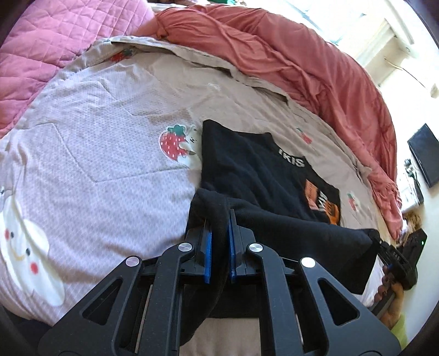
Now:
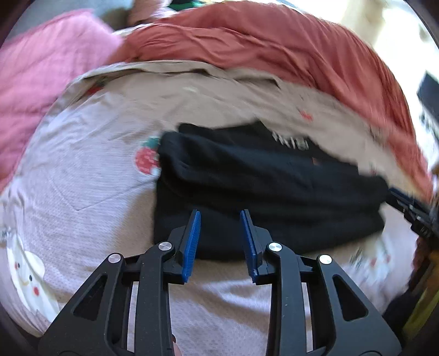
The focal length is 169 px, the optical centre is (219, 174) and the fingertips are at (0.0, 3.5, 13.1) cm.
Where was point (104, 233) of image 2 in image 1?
[128, 211]
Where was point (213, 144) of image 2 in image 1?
[234, 147]
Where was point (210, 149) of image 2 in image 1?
[231, 150]
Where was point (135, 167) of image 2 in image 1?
[161, 150]
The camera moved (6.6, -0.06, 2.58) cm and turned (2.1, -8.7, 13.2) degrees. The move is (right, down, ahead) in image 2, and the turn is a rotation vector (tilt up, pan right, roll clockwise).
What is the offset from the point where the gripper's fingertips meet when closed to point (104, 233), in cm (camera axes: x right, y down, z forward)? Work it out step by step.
In image 1: (128, 211)
Lens distortion: too large to triangulate
Depth by eye ≈ 15.0 cm
Right of the camera ≈ -12.8 cm
Down from the camera ≈ 6.6 cm
Offset = (right, down, depth) − fingertips = (-12.8, 6.6, 15.0) − (0.0, 3.5, 13.1) = (-12.8, 3.1, 1.9) cm
Between the fingers? no
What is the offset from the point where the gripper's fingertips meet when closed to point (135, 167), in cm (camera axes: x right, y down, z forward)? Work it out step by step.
In image 1: (161, 150)
Lens distortion: too large to triangulate
Depth by eye ≈ 21.8 cm
Right of the camera ≈ -11.8 cm
Down from the camera ≈ -1.0 cm
Offset = (right, down, depth) − fingertips = (-11.8, -1.0, 21.8) − (0.0, 3.5, 13.1) = (-11.8, -4.5, 8.7) cm
Between the fingers? no
